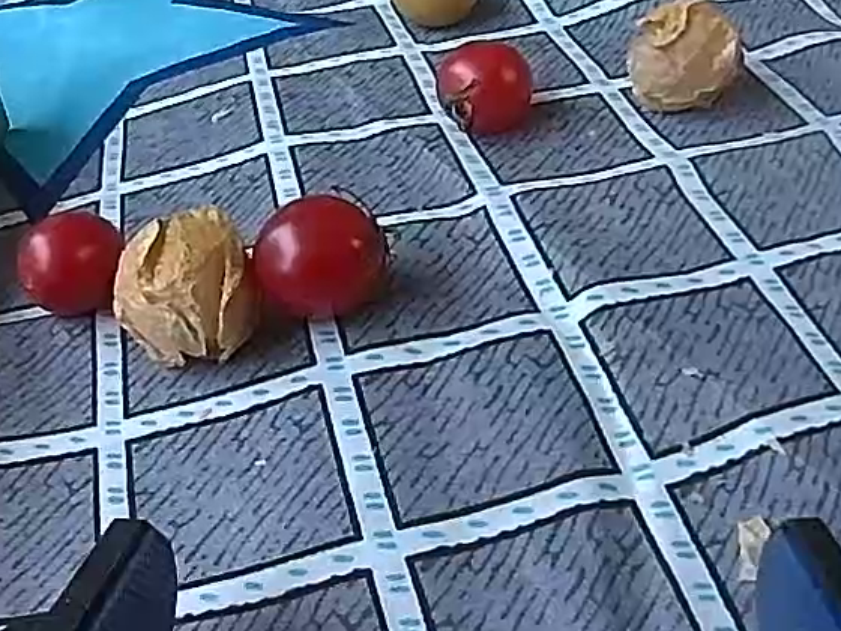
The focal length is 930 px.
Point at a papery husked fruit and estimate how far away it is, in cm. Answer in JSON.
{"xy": [185, 286], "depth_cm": 15.4}
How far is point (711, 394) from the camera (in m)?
0.152
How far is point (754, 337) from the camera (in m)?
0.163
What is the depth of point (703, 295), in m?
0.172
